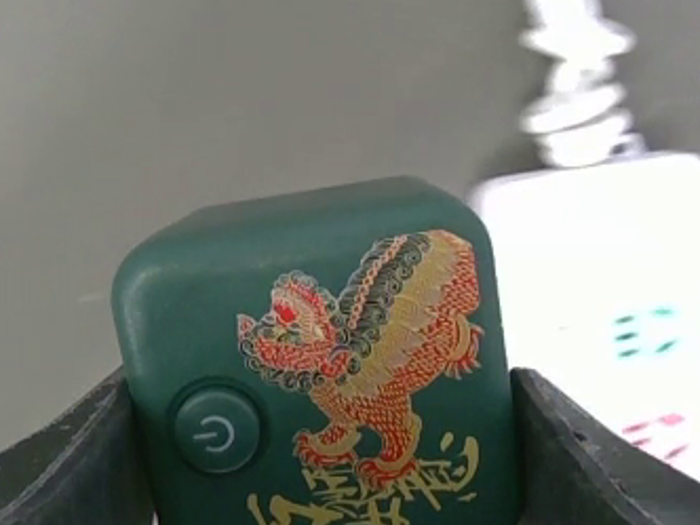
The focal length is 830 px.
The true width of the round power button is 1.2 cm.
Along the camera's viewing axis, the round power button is 11.7 cm out.
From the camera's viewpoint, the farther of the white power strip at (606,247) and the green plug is the white power strip.
